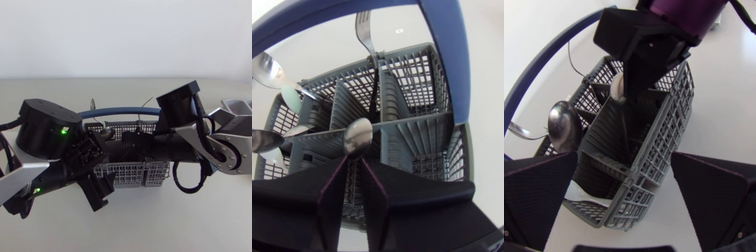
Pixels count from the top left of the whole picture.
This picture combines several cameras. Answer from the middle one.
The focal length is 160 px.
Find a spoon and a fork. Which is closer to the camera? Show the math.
Spoon: pixel (357, 136), depth ~ 10.4 cm
Fork: pixel (365, 31), depth ~ 13.4 cm
Compare the depths: 10.4 < 13.4
Closer: spoon
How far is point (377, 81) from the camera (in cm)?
15.4
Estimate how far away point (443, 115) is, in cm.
10.2
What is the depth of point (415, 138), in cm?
13.3
